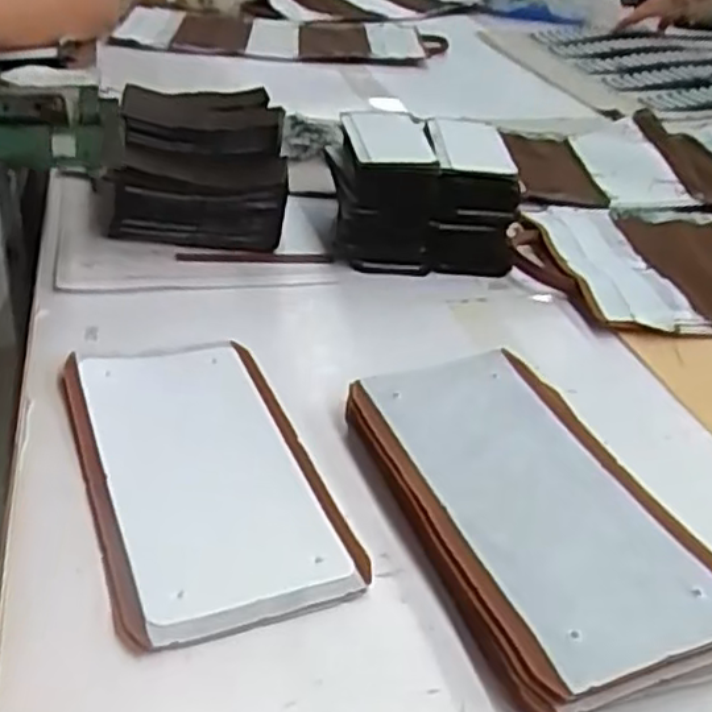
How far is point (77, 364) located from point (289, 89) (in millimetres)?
861

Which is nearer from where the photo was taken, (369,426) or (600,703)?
(600,703)

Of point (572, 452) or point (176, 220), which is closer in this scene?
point (572, 452)

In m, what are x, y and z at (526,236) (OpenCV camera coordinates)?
(0.165, -0.115, 0.804)

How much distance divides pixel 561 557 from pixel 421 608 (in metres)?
0.079

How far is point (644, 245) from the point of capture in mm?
828

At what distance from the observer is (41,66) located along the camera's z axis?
0.747 meters

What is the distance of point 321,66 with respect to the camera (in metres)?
1.302

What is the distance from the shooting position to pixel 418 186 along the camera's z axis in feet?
2.414

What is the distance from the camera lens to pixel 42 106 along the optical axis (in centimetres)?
61.2

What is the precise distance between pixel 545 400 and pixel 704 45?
1.288m

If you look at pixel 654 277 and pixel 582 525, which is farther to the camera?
pixel 654 277

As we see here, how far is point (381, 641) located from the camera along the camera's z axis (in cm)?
42.0

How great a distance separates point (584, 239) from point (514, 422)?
333mm

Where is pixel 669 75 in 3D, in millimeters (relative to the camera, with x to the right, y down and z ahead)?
(538, -482, 1418)

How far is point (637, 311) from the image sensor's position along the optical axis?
69.6 cm

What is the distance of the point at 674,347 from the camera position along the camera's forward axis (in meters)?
0.673

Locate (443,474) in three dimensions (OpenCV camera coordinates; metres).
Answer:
(0.053, 0.071, 0.504)

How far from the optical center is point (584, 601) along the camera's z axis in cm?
41.8

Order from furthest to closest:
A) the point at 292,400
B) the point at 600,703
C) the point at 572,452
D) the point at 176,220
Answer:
the point at 176,220 > the point at 292,400 > the point at 572,452 > the point at 600,703

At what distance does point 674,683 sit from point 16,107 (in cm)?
56.2

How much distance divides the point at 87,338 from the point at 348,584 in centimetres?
28.9

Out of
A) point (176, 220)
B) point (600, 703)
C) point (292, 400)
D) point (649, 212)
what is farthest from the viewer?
point (649, 212)
